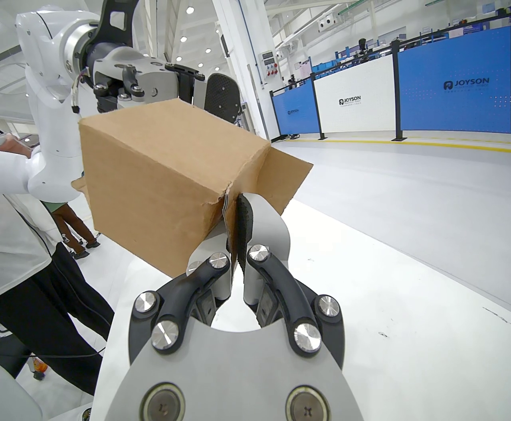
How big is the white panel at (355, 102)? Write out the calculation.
Actual size ≈ 93.8 cm
Endpoints: (352, 66), (358, 131)
Size in pixels = √((358 − 352)² + (131 − 66)²) = 65 px
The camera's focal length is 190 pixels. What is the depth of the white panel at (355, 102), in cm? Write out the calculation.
Depth = focal length × actual size ÷ size in pixels = 190 × 93.8 ÷ 65 = 274.2 cm
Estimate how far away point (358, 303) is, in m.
0.292
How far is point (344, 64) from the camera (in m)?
2.691
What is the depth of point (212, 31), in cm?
462.2
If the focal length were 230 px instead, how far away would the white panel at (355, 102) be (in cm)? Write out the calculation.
Depth = focal length × actual size ÷ size in pixels = 230 × 93.8 ÷ 65 = 331.9 cm
